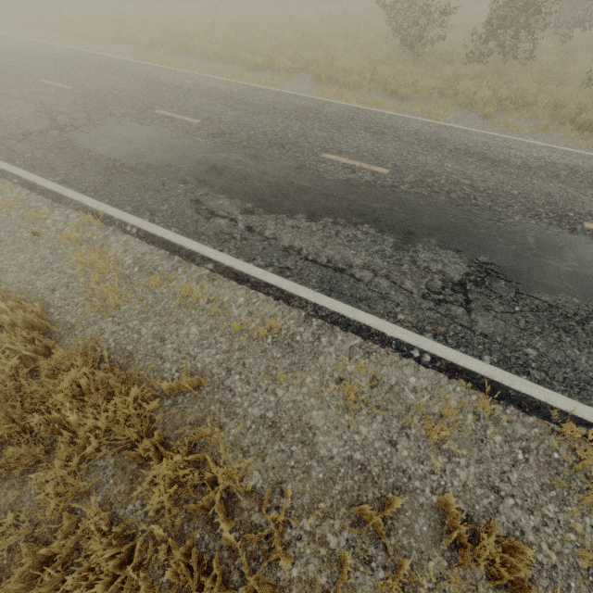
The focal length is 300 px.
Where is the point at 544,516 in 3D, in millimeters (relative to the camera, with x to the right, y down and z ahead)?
(2286, 2029, 2734)

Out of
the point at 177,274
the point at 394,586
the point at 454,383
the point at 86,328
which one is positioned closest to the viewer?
the point at 394,586

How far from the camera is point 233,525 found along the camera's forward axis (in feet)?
8.27

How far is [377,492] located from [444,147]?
23.9 feet

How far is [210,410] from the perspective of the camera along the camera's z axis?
3.29 m

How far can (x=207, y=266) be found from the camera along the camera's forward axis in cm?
460

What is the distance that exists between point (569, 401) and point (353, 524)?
2708 millimetres

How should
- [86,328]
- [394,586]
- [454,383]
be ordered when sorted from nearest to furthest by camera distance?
1. [394,586]
2. [454,383]
3. [86,328]

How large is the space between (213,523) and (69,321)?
10.4ft

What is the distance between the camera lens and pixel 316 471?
2934 mm

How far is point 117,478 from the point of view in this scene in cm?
287

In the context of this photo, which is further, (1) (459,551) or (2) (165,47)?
(2) (165,47)

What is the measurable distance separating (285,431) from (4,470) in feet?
9.14

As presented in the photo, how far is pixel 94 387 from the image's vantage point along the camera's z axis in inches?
127

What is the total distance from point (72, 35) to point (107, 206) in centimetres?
1654

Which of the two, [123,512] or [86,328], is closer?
[123,512]

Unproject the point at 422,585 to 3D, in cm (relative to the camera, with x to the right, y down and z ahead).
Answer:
(102, 233, 240)

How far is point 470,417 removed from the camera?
10.7 feet

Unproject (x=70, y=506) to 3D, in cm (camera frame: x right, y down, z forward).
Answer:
(-203, 188, 266)

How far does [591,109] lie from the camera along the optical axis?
28.1 ft

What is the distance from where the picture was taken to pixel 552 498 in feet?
9.27

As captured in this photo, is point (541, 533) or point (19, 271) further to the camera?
point (19, 271)

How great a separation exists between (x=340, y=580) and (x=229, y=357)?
2341 mm
